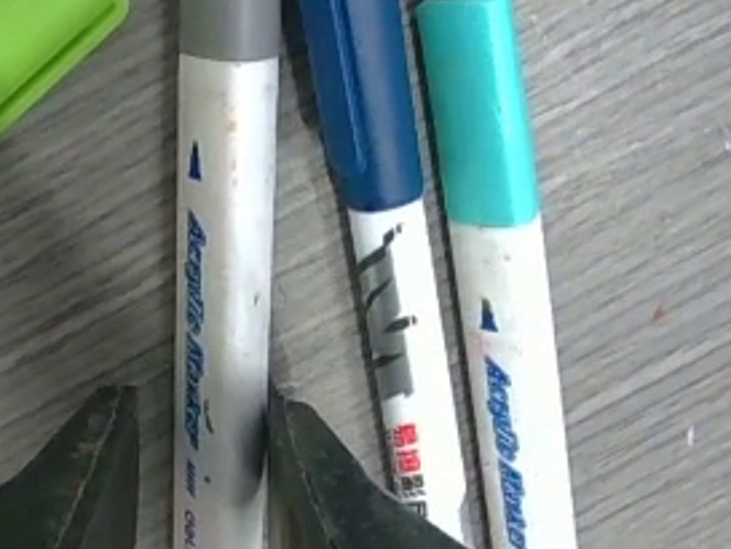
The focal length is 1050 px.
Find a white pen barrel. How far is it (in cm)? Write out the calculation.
Pixel: (226, 135)
Edge pixels: (176, 363), (267, 365)
Span in pixels = sqrt((267 - 176)^2 + (365 - 363)^2) = 91 px
True span ≈ 1.2 cm
Depth = focal length * true span / span in pixels = 1050 * 1.2 / 91 = 13.8 cm
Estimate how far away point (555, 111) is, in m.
0.144
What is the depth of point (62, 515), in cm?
9.6
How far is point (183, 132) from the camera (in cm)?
13.3
